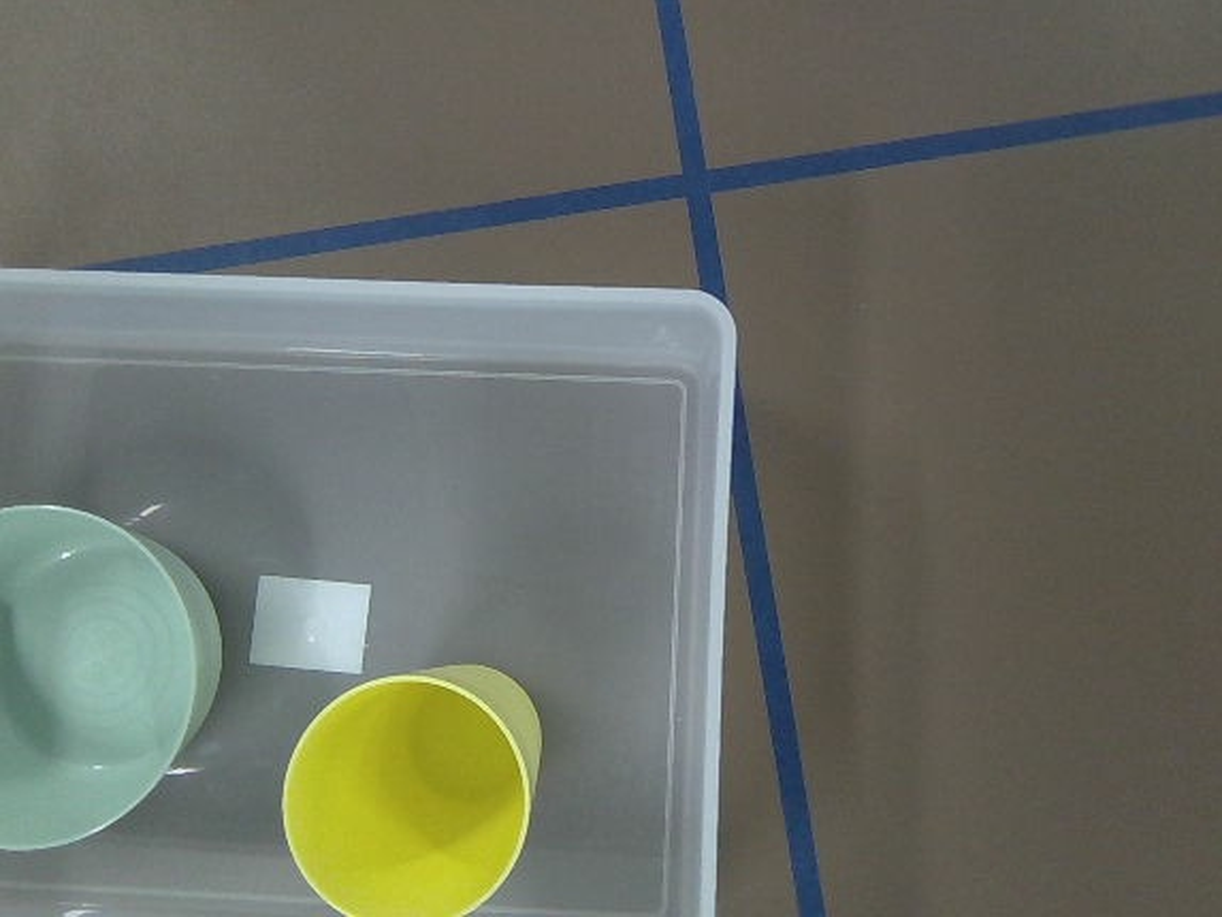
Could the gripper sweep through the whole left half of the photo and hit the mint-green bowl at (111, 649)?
yes

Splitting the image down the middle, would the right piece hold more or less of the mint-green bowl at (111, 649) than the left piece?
less

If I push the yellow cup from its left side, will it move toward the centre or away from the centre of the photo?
toward the centre

